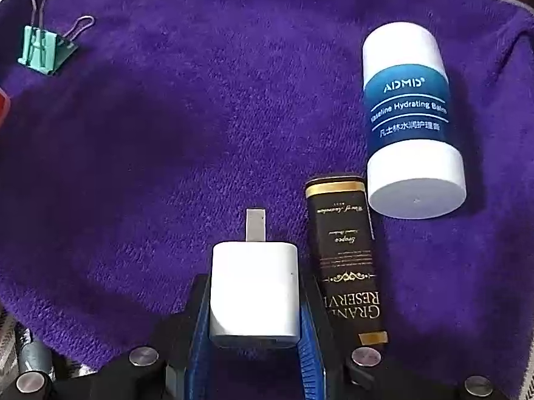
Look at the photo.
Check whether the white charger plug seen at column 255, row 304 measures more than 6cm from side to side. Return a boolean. False
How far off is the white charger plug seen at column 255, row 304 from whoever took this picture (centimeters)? Roughly 10.4cm.
